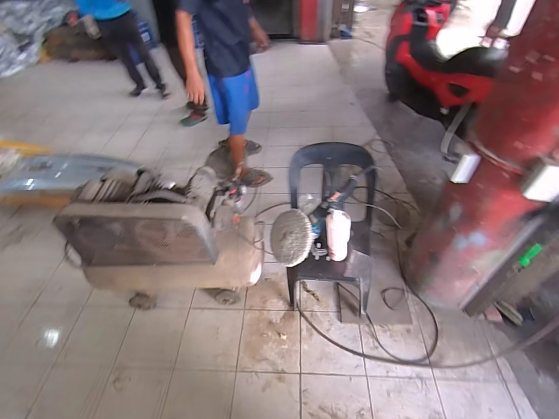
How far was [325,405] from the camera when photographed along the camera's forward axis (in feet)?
4.11

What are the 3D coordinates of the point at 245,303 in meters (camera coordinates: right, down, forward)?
(-0.181, 0.500, 1.564)

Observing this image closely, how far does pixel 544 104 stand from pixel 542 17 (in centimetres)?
21.5

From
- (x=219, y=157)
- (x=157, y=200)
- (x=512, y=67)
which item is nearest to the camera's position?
(x=512, y=67)

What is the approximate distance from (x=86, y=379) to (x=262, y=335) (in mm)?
830

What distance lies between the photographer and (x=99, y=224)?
44.32 inches

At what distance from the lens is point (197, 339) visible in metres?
1.45

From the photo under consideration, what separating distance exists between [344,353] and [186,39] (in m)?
1.73

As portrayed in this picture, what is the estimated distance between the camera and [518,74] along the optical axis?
0.82 m

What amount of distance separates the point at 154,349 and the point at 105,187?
2.666 feet

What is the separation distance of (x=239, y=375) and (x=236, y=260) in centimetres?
53.2

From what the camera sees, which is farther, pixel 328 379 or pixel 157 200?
pixel 328 379

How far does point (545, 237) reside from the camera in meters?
1.03

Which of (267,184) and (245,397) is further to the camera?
(267,184)

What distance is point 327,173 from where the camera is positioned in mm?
1367

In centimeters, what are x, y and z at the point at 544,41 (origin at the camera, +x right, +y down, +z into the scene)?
(67.0, -42.4, 74.1)

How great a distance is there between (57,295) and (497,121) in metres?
2.20

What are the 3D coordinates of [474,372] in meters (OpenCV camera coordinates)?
(0.889, 0.744, 1.338)

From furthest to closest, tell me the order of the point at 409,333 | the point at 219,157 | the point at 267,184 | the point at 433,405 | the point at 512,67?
the point at 219,157 → the point at 267,184 → the point at 409,333 → the point at 433,405 → the point at 512,67

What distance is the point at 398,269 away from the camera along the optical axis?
1695mm

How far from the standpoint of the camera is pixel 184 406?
1257 millimetres

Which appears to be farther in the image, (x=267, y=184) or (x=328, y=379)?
(x=267, y=184)

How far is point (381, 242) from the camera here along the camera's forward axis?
182.9 centimetres
